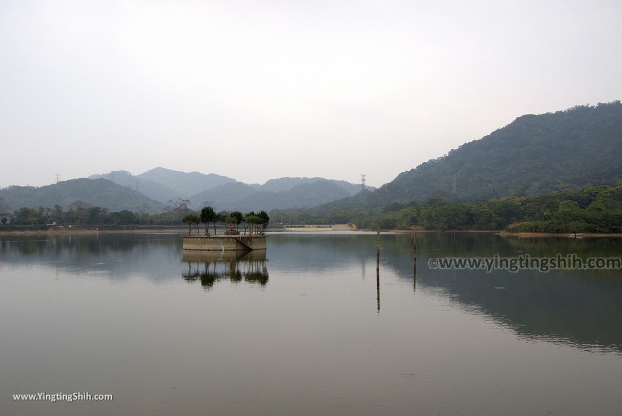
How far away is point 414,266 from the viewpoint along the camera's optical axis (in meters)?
43.5

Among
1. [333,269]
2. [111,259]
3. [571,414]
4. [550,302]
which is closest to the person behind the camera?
[571,414]

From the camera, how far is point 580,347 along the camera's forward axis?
1977cm

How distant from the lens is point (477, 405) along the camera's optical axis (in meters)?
14.1

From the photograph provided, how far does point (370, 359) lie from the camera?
59.8ft

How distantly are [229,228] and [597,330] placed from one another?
196ft

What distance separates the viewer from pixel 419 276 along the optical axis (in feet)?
136

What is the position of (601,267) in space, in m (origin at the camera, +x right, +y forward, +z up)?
(27.57, 45.47, -5.68)

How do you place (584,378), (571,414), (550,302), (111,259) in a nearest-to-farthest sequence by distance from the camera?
(571,414) < (584,378) < (550,302) < (111,259)

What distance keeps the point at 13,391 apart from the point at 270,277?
1077 inches

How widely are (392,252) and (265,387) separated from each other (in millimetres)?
54566

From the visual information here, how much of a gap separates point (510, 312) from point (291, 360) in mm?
14700

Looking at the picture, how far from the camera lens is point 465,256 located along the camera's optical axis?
59.3m

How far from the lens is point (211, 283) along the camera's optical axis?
38812 mm

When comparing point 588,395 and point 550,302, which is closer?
point 588,395

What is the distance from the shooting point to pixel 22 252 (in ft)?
237

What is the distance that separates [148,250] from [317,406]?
6683 centimetres

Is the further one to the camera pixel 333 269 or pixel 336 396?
pixel 333 269

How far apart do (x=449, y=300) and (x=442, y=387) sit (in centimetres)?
1578

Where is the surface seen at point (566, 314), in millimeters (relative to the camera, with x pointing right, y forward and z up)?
(13863, 26016, -5753)

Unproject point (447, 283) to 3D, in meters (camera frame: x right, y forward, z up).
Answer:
(10.78, 37.91, -5.93)

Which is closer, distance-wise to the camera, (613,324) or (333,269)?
(613,324)

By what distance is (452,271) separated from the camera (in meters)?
44.8
